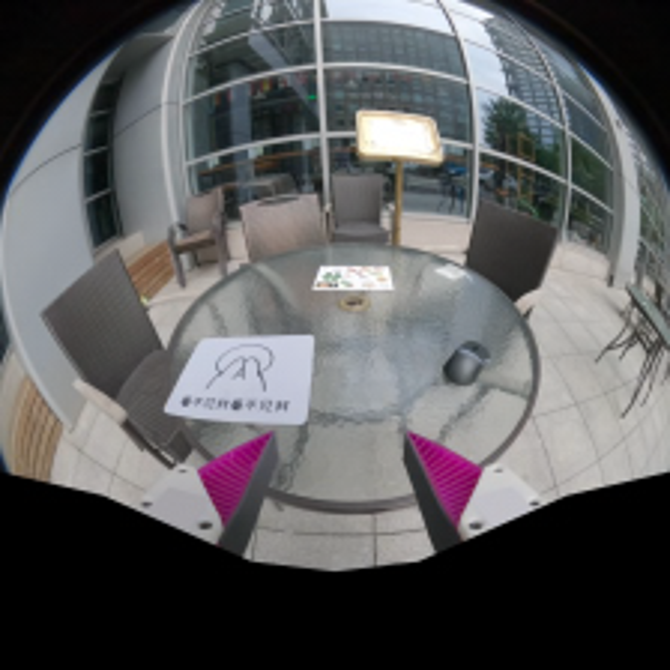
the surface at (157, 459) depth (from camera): 0.604 meters
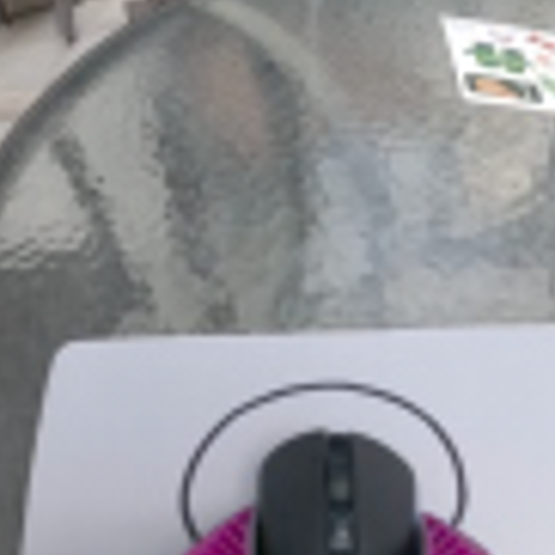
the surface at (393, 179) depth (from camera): 0.317 meters
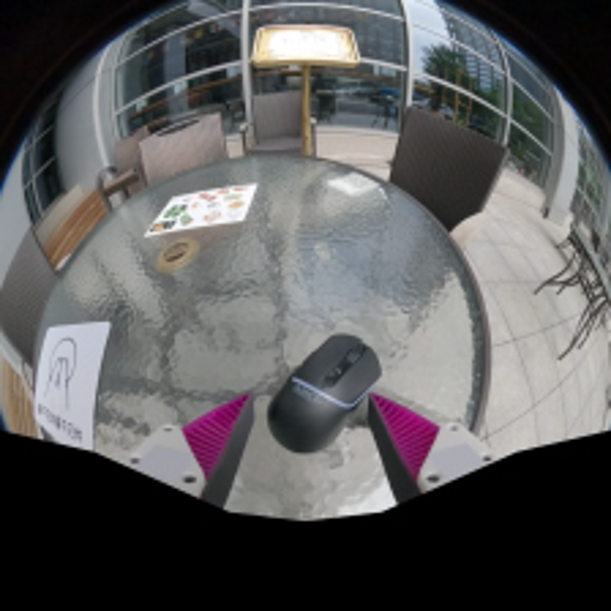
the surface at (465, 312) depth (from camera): 0.259 meters
